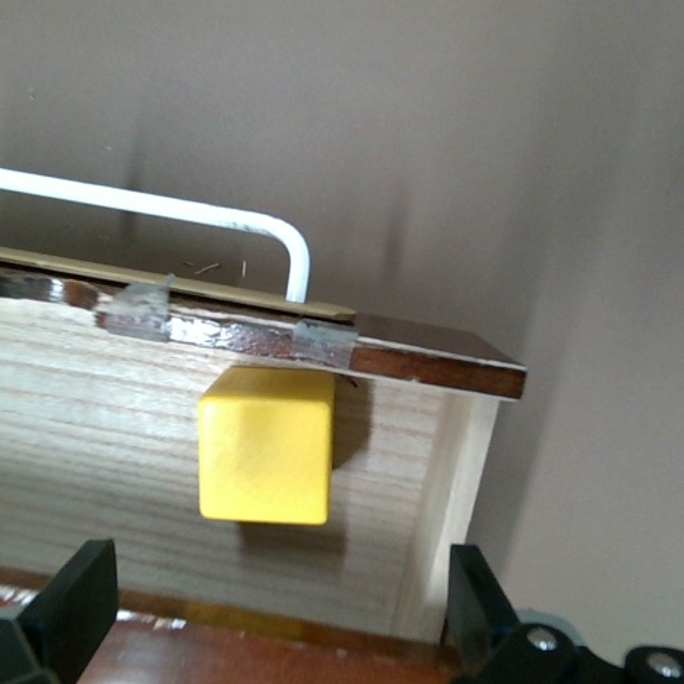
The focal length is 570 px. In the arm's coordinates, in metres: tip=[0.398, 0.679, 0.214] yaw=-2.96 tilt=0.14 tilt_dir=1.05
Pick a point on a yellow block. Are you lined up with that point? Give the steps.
Yellow block: at (266, 443)
Going straight down, the gripper lands at: (307, 480)
Offset right in the image ≈ -0.015 m
Offset up in the image ≈ 0.015 m
Image right, in the arm's axes = (cos(yaw), sin(yaw)) = (cos(-2.96), sin(-2.96)) = (-0.984, -0.181)
Image up, in the arm's axes = (-sin(yaw), cos(yaw)) = (0.181, -0.984)
Move = offset right × image right + offset up × image up = -0.015 × (-0.984, -0.181) + 0.015 × (0.181, -0.984) = (0.017, -0.012) m
Target = tip + move = (0.398, 0.679) + (0.017, -0.012) = (0.415, 0.667) m
Length of the move = √(0.017² + (-0.012)²) = 0.021 m
Lined up (within 0.02 m)? 0.021 ≥ 0.02, so no
